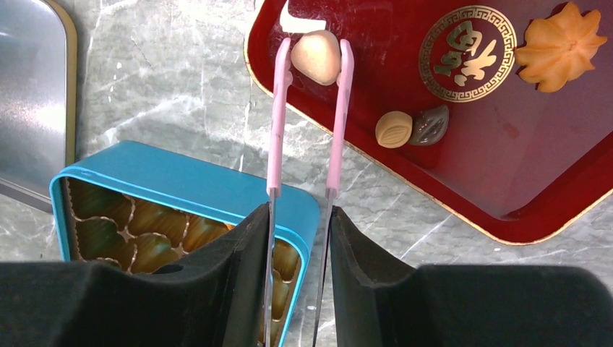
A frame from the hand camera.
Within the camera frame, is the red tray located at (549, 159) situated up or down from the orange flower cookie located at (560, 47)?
down
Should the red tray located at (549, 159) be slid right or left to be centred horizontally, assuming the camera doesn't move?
left
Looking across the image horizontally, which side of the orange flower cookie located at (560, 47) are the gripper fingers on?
left
